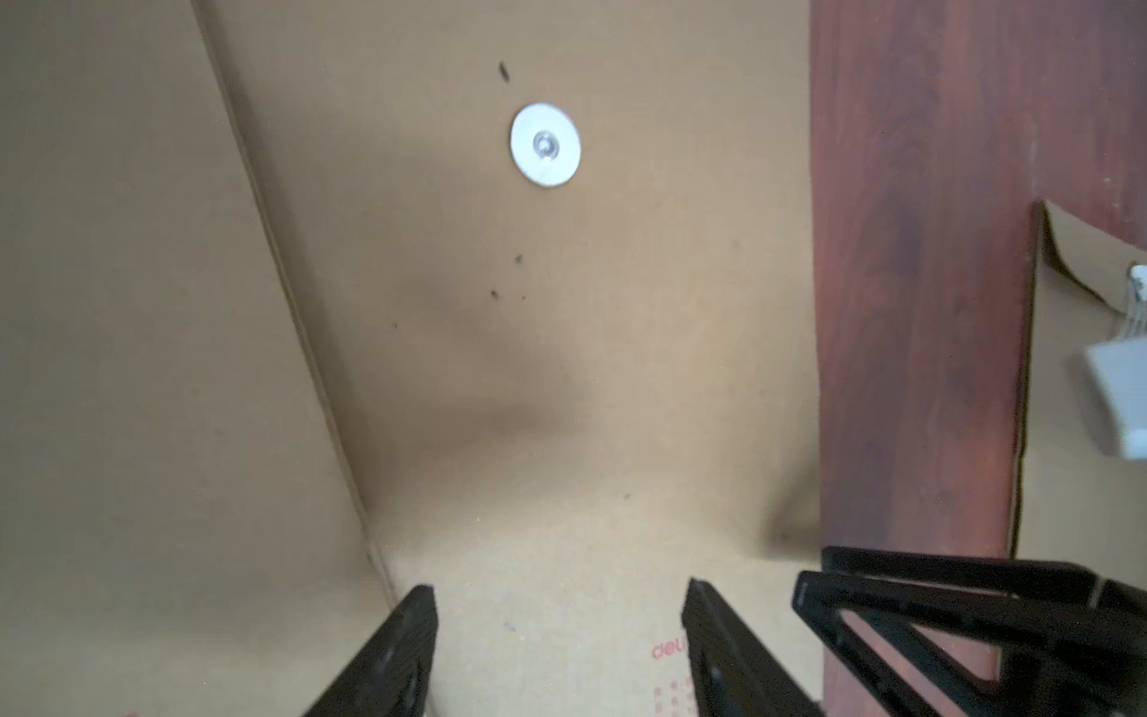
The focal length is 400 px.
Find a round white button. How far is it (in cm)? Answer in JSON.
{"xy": [543, 132], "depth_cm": 13.5}
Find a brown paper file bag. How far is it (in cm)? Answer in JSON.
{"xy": [563, 345], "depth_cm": 13.8}
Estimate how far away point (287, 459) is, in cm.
10.9
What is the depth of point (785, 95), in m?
0.172
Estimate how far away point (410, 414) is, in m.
0.120
